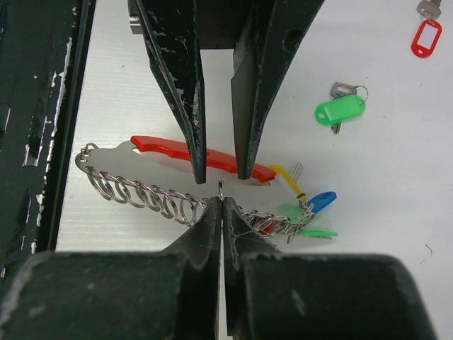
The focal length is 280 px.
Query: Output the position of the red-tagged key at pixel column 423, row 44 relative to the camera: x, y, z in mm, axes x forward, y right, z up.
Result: (286, 206, 133)
